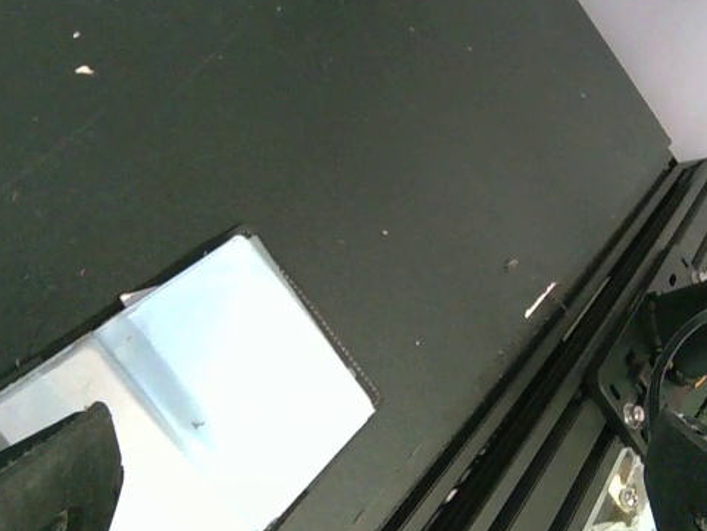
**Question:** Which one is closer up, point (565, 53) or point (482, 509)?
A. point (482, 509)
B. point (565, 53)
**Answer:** A

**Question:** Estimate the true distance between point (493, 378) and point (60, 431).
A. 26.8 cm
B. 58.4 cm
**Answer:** A

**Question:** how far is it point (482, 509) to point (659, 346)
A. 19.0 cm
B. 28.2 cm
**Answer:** A

